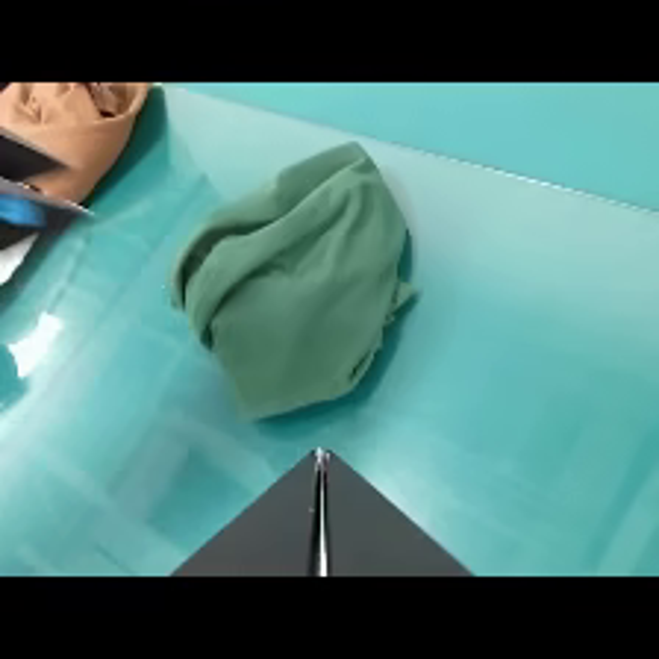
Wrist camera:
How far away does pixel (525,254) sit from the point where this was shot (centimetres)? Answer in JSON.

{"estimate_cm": 54.8}

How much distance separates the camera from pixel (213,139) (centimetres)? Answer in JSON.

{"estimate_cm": 73.5}

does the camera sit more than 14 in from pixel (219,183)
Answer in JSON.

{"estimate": true}

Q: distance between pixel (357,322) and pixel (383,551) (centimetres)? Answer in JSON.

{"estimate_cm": 43.1}

